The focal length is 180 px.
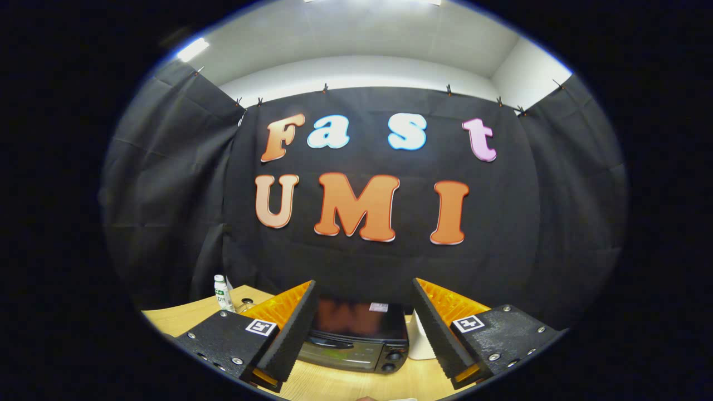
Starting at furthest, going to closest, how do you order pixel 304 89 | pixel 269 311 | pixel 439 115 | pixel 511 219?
1. pixel 304 89
2. pixel 439 115
3. pixel 511 219
4. pixel 269 311

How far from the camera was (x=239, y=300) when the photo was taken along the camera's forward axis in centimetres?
54.5

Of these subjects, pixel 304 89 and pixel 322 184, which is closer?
pixel 322 184

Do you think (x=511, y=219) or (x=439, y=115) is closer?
(x=511, y=219)

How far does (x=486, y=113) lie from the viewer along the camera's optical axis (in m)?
0.707

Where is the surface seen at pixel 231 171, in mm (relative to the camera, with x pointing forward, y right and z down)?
(861, -780, -246)

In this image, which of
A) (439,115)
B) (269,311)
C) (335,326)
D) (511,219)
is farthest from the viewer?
(439,115)

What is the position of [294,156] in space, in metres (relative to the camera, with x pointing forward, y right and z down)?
(0.813, -0.329, -0.285)

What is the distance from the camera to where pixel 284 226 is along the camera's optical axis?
0.778 metres

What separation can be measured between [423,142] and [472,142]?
0.254m

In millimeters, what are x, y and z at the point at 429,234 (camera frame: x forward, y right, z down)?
(683, 266, 120)

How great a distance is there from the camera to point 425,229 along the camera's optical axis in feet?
2.256

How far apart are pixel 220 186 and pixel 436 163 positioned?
45.06 inches

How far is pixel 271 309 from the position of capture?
0.086 meters

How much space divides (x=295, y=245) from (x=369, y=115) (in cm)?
79.0

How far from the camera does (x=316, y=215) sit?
29.81 inches

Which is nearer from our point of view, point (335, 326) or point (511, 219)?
point (335, 326)

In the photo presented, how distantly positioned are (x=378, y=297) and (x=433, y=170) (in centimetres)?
65.0

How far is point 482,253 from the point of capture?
0.637 m

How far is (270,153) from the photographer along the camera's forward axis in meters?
0.841

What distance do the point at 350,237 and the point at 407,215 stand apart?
0.823 ft

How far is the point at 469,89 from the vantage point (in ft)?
2.660

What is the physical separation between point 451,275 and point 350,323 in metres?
0.512
